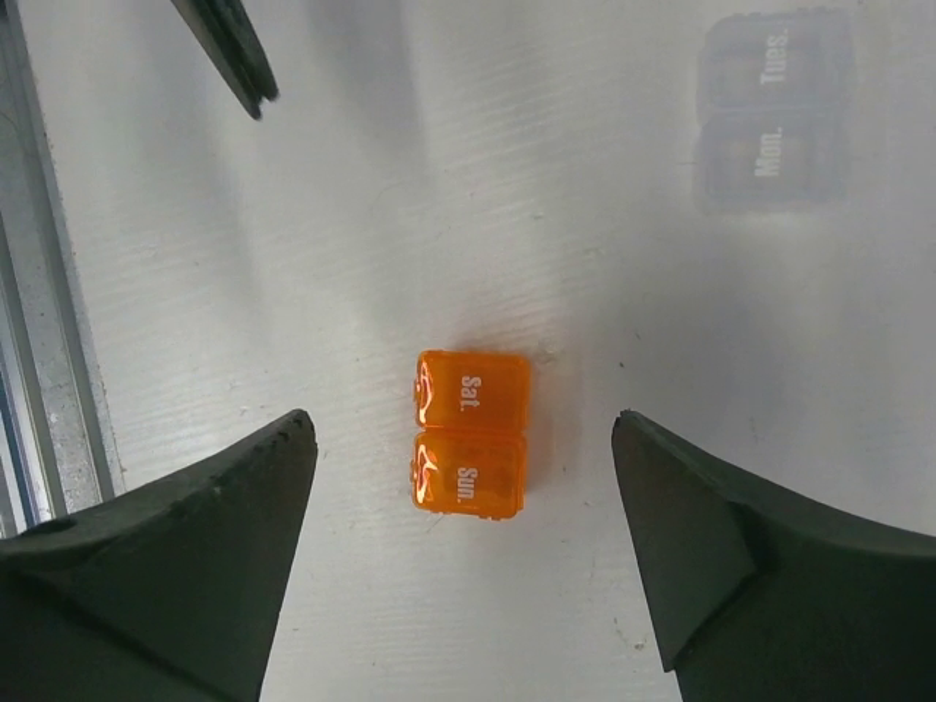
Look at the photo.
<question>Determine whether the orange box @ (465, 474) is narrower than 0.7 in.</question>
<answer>No.</answer>
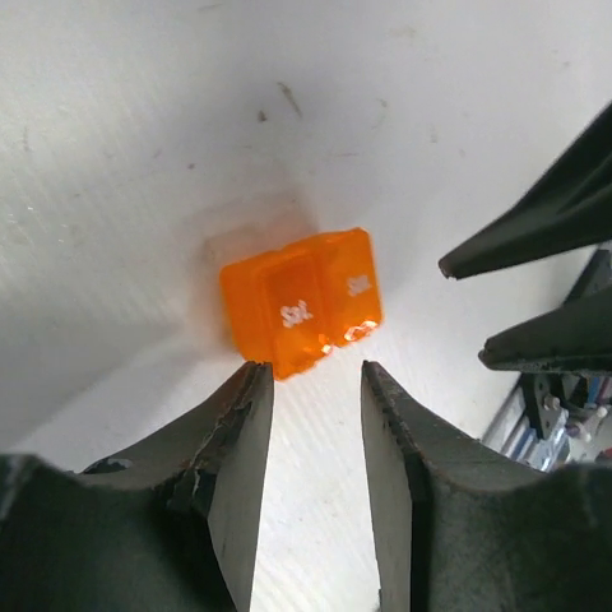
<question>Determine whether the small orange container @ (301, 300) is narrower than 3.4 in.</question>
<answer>Yes.</answer>
